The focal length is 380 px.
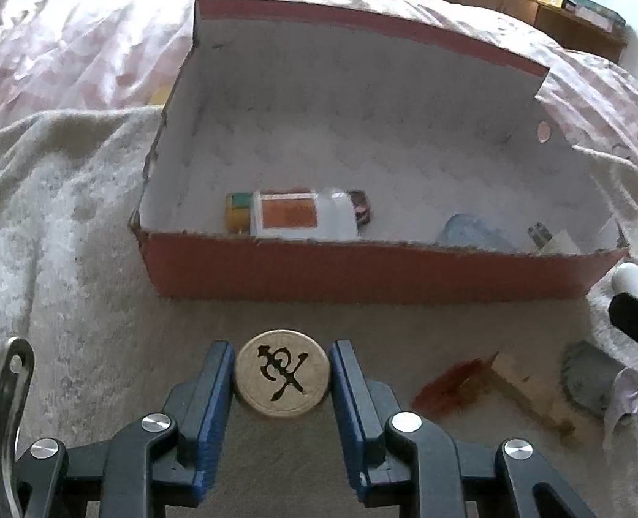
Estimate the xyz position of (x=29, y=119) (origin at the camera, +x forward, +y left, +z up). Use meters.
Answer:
(0.218, 0.226, 0.111)

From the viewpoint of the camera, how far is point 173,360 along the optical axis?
0.151 meters

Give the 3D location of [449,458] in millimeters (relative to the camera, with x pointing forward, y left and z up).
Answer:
(68, -28, -41)

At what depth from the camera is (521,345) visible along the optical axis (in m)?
0.186

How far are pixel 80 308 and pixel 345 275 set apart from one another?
0.413ft

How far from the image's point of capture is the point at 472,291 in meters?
0.183

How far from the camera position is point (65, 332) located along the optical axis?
5.63 inches

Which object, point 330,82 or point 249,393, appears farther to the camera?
point 330,82

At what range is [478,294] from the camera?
18.7 centimetres

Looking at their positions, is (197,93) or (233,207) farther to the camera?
(197,93)

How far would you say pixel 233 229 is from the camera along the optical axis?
7.48 inches

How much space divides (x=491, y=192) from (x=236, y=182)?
0.597 feet

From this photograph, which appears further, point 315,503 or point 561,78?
point 561,78

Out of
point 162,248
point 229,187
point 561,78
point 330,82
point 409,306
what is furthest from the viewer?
point 561,78

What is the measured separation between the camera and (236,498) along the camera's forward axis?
0.122 meters

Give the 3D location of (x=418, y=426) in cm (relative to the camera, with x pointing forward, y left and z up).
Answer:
(7.9, -2.3, -3.8)

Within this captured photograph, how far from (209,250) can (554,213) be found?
0.844 ft

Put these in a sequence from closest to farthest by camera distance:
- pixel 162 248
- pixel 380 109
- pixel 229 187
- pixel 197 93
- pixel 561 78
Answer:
1. pixel 162 248
2. pixel 229 187
3. pixel 197 93
4. pixel 380 109
5. pixel 561 78

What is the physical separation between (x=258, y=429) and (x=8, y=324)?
129 millimetres

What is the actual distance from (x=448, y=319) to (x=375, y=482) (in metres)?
0.134

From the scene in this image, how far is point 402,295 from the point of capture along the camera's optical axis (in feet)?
0.588

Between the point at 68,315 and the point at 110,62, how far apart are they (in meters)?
0.279

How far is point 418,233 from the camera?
216 millimetres
